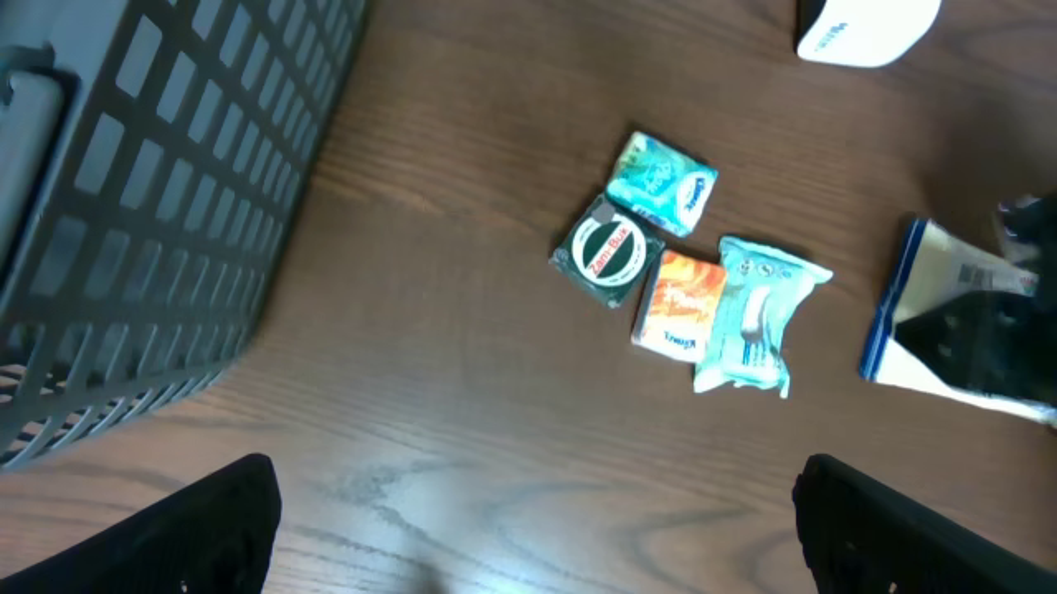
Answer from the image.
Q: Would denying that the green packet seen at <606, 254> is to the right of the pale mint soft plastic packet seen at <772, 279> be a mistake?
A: no
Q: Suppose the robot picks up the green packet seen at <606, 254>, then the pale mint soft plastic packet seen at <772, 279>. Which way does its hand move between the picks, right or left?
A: right
